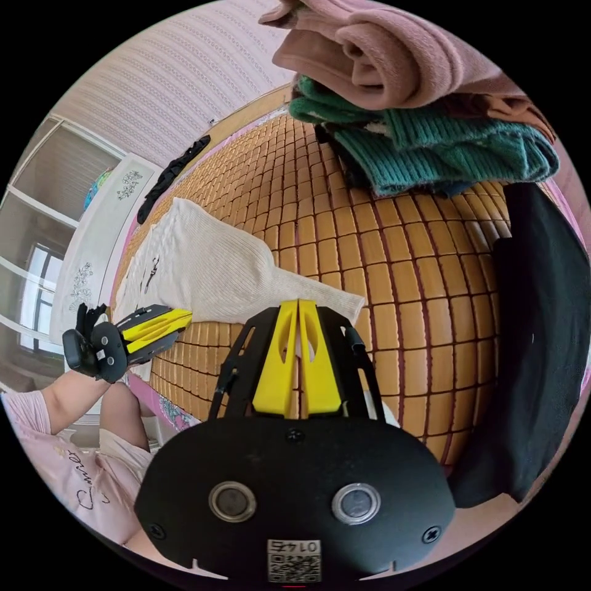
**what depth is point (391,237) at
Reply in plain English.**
The picture puts point (391,237) at a depth of 14 cm.

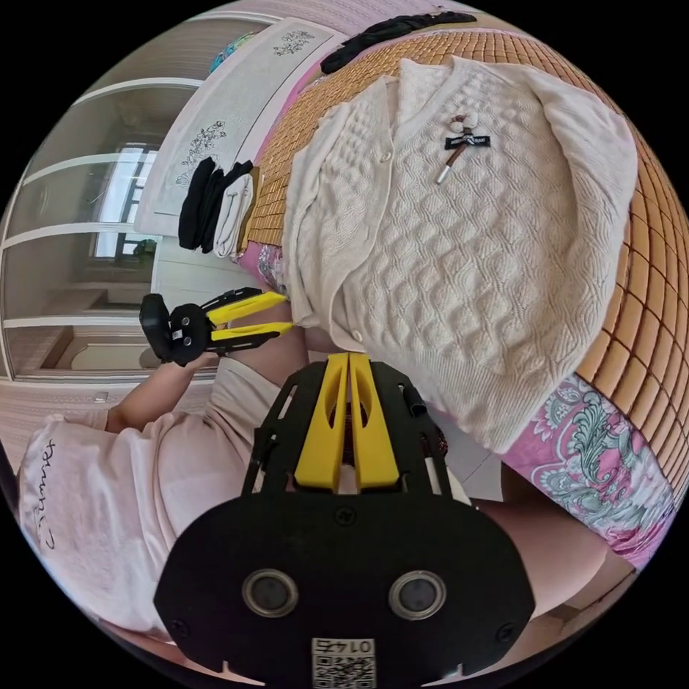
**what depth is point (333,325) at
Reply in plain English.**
The picture puts point (333,325) at a depth of 26 cm.

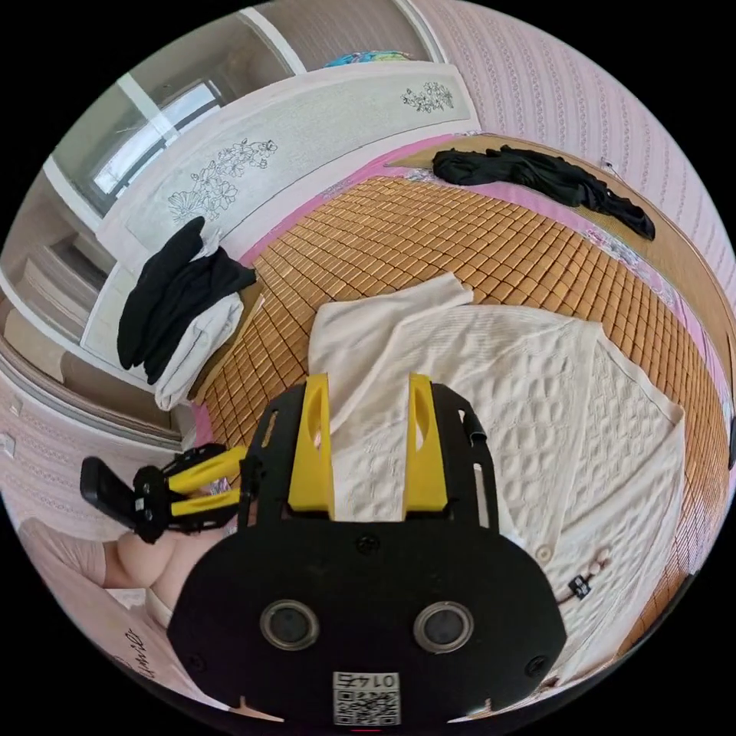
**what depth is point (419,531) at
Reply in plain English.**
The picture puts point (419,531) at a depth of 5 cm.

